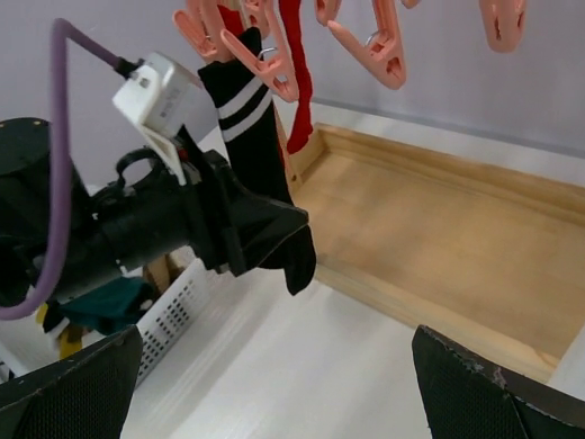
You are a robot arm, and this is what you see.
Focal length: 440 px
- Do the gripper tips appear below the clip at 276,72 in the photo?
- Yes.
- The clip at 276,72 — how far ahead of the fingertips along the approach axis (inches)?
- Around 9.0 inches.
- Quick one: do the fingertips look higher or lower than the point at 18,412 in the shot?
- Higher.
